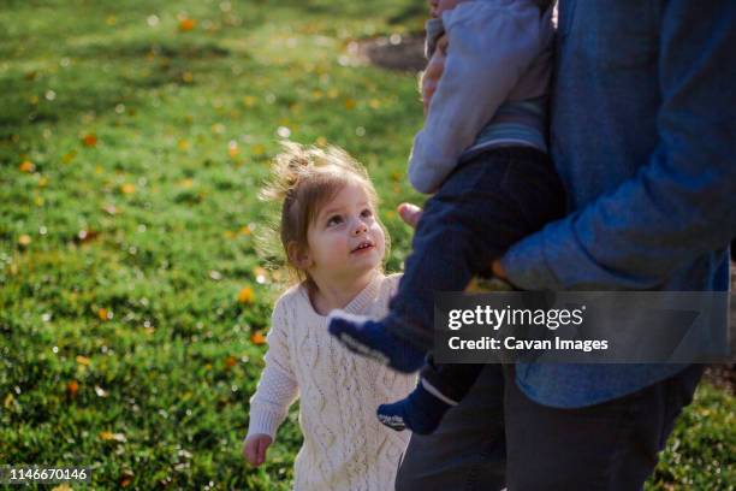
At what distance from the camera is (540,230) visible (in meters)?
1.53

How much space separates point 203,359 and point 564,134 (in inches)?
103

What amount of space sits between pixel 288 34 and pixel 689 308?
402 inches

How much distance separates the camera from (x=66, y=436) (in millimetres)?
3172

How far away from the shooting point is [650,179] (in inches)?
52.8

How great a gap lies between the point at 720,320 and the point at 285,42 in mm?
9517

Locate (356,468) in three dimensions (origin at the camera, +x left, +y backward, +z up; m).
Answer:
(0.03, -2.41, -0.65)

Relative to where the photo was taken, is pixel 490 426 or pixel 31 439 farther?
pixel 31 439

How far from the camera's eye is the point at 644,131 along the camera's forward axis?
1.43m

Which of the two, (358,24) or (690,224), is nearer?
(690,224)

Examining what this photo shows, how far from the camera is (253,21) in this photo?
1170cm

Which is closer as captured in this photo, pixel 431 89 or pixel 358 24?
pixel 431 89

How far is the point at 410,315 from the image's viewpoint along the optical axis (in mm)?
1607

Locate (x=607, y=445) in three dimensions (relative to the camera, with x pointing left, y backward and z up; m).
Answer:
(-0.45, -1.53, -0.37)

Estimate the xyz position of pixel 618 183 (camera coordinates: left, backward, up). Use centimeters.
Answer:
(-45, -146, 11)

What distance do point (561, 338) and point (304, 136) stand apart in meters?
5.42

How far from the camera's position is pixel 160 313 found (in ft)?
13.6

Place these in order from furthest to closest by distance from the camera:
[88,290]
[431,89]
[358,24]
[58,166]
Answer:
[358,24] → [58,166] → [88,290] → [431,89]

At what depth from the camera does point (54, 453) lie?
3086 mm

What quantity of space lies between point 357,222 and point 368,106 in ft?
18.3

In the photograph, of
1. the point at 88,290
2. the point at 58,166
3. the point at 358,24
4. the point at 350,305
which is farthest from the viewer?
the point at 358,24

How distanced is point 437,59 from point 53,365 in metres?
2.56

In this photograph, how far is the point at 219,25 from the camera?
11.1 meters
